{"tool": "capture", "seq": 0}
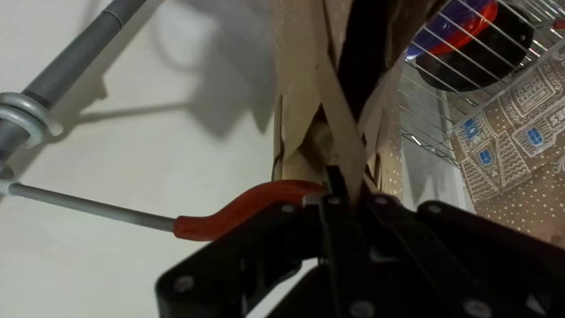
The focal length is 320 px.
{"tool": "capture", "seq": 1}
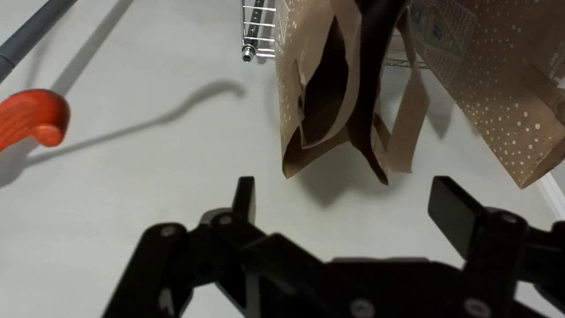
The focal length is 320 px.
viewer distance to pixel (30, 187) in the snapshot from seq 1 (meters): 0.501
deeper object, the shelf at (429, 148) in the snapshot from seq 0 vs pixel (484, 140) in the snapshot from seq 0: shelf at (429, 148) in the snapshot from seq 0
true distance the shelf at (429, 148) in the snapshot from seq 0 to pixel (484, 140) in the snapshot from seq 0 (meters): 0.179
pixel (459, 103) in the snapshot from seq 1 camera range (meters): 0.449
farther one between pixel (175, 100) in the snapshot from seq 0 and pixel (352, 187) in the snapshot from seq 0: pixel (175, 100) in the snapshot from seq 0
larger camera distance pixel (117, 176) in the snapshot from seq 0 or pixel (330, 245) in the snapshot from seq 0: pixel (117, 176) in the snapshot from seq 0
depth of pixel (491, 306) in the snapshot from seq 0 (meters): 0.069
